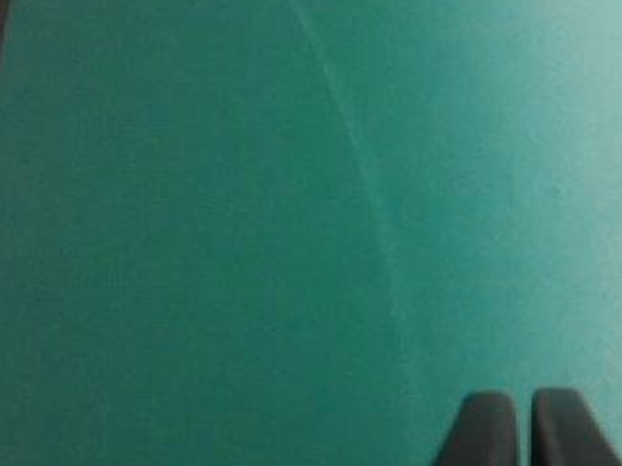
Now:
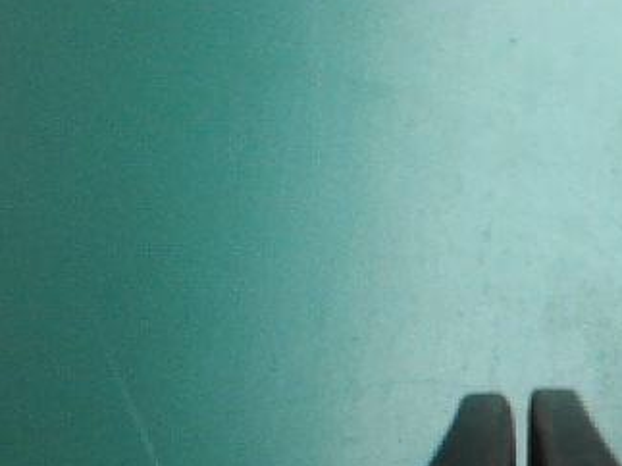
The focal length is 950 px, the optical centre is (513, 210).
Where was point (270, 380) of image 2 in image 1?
out of view
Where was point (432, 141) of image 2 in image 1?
[498, 300]
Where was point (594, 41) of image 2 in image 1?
out of view
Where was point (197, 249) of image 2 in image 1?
[311, 447]
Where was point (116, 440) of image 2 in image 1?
out of view
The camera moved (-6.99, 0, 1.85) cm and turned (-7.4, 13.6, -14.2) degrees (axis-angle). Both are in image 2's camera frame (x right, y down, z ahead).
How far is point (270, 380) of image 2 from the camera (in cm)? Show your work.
In image 1: out of view, so can't triangulate
Depth by eye ≈ 32.4 cm
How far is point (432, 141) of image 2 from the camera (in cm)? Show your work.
In image 1: (498, 300)
Lens distortion: small
Corrected for the turn = (498, 300) rotated by (7.4, -13.6, 14.2) degrees = (263, 143)
Parallax in x = 263 - 432 = -169 px
Pixels from centre = 263 - 513 = -250 px
Depth = (focal length * move right - pixels from centre * move ahead) / parallax = (950 * (-6.99) - (-250) * 1.85) / (-169) = (-6640.5 - (-462.5)) / (-169) = -6178 / (-169) = 36.6 cm
